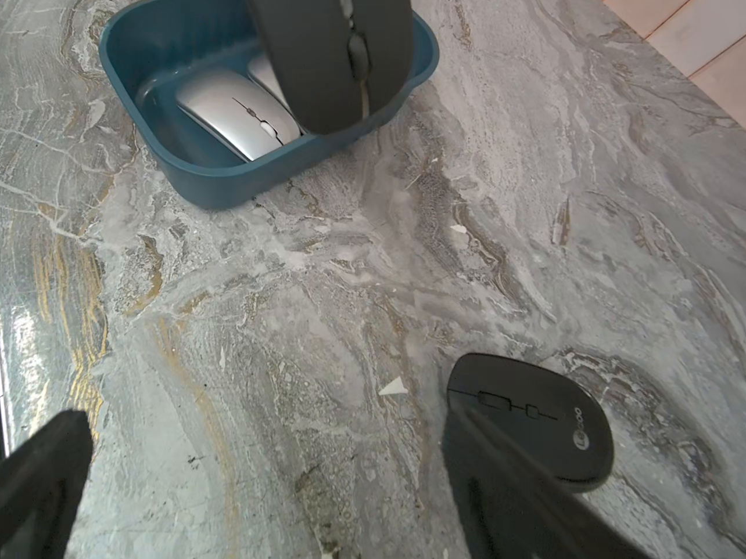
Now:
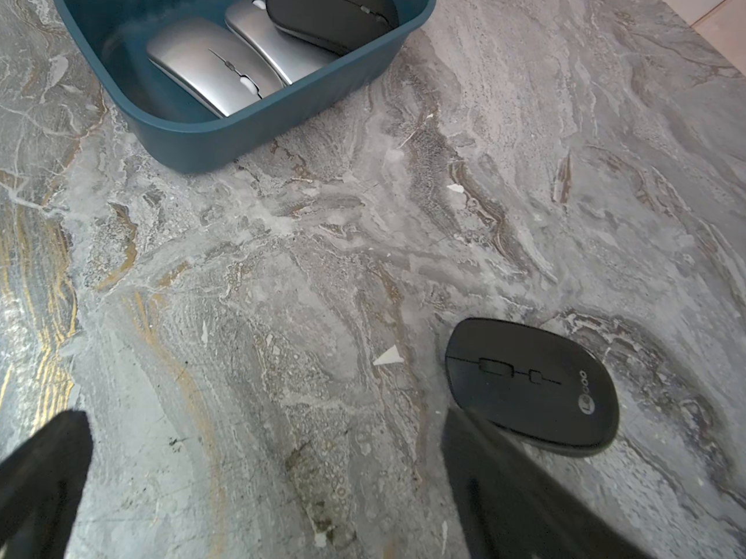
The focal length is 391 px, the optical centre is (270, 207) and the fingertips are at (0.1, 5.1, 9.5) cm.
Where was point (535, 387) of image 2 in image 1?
[532, 421]
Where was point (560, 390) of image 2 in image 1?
[556, 426]
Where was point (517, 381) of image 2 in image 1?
[514, 415]
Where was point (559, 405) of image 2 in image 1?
[555, 440]
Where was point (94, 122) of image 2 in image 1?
[127, 160]
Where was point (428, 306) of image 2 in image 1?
[431, 340]
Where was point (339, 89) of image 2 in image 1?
[350, 135]
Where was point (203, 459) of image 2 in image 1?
[218, 477]
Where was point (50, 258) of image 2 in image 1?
[84, 284]
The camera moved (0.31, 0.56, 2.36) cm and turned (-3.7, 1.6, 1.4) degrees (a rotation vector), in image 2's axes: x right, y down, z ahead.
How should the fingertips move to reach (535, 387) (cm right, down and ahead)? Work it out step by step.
Same point in image 1: (532, 421)
Lens distortion: small
Corrected for the turn = (532, 421) rotated by (3.7, -1.6, -1.4) degrees = (513, 380)
Disparity in x = 513 - 535 = -22 px
Pixels from centre = 513 - 270 = 243 px
Depth = (focal length * move right - pixels from centre * move ahead) / disparity = (391 * 0.31 - 243 * 2.36) / (-22) = (121.21 - 573.48) / (-22) = -452.27 / (-22) = 20.6 cm
Right of the camera ~ 14.1 cm
Down from the camera ~ 8.8 cm
From the fingertips = (right, down, depth) - fingertips = (14.1, 8.8, 20.6) - (0.1, 5.1, 9.5) = (14.0, 3.7, 11.1) cm
Between the fingers? no
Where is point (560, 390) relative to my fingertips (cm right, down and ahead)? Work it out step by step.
Same point in image 1: (556, 426)
Lens distortion: small
Corrected for the turn = (556, 426) rotated by (3.7, -1.6, -1.4) degrees = (535, 384)
Disparity in x = 535 - 560 = -25 px
Pixels from centre = 535 - 270 = 265 px
Depth = (focal length * move right - pixels from centre * move ahead) / disparity = (391 * 0.31 - 265 * 2.36) / (-25) = (121.21 - 625.4) / (-25) = -504.19 / (-25) = 20.2 cm
Right of the camera ~ 15.1 cm
Down from the camera ~ 8.9 cm
From the fingertips = (right, down, depth) - fingertips = (15.1, 8.9, 20.2) - (0.1, 5.1, 9.5) = (15.0, 3.8, 10.7) cm
Between the fingers? no
